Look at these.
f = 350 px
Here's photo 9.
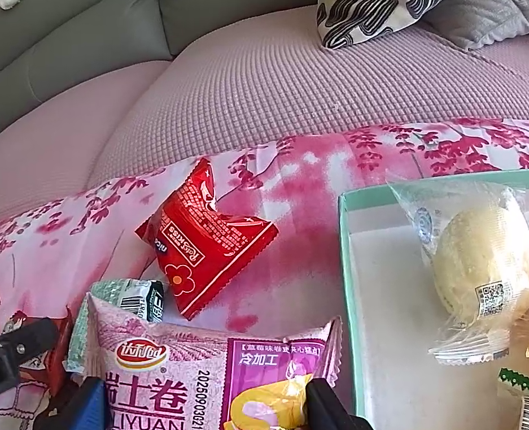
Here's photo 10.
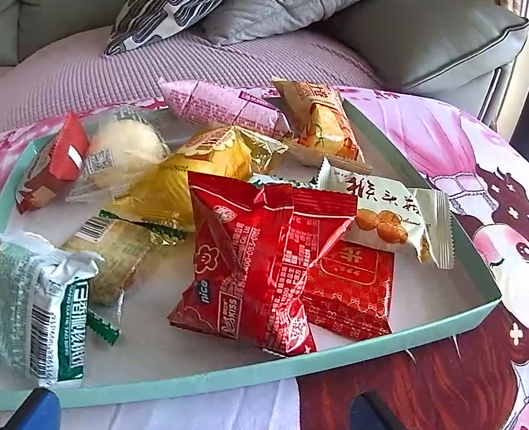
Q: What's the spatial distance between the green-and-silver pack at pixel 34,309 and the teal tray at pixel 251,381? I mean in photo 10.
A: It comes to 99mm.
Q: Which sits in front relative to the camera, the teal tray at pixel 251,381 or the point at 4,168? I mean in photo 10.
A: Looks like the teal tray at pixel 251,381.
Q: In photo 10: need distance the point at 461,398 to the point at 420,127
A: Roughly 287mm.
